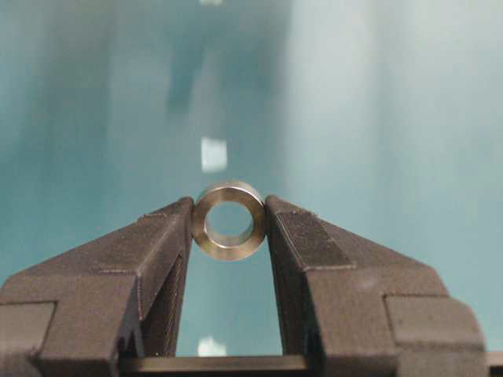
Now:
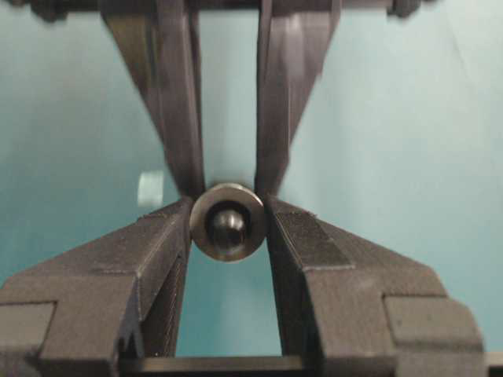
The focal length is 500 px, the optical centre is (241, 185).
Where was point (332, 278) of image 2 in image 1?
on the gripper
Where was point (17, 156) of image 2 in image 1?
out of view
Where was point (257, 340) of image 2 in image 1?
[300, 141]
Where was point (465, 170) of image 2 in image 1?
out of view
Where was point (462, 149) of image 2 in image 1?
out of view
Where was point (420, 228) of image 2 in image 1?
[448, 52]
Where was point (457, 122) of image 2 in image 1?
out of view
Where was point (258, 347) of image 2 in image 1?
[301, 146]
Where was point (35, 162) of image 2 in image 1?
out of view
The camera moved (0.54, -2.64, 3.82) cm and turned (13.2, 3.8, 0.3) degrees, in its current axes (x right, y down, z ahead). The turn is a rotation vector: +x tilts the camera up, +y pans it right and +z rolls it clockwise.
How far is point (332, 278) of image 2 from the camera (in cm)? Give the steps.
In image 1: it moves with the camera, so can't triangulate
Depth ≈ 8.0 cm
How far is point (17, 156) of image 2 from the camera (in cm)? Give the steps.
In image 1: out of view, so can't triangulate
Depth ≈ 21.1 cm
